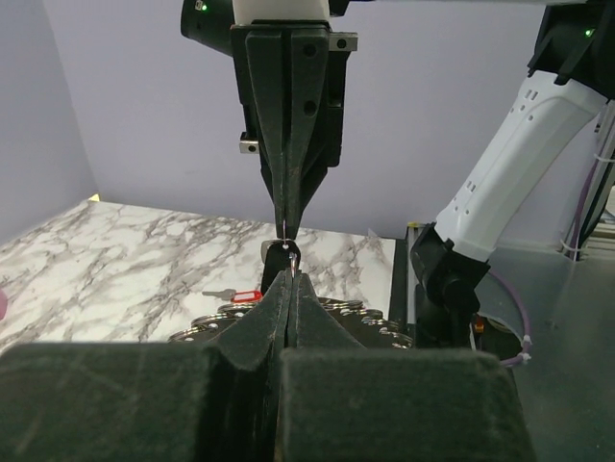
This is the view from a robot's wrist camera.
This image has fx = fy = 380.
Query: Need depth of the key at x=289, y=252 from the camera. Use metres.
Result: 0.238 m
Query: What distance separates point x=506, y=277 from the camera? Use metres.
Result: 0.631 m
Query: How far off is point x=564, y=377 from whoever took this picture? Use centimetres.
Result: 45.2 cm
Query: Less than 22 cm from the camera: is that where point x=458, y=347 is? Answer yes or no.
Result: no
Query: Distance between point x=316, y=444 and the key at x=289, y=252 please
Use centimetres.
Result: 21.0 cm
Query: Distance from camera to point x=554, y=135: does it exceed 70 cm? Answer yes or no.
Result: no
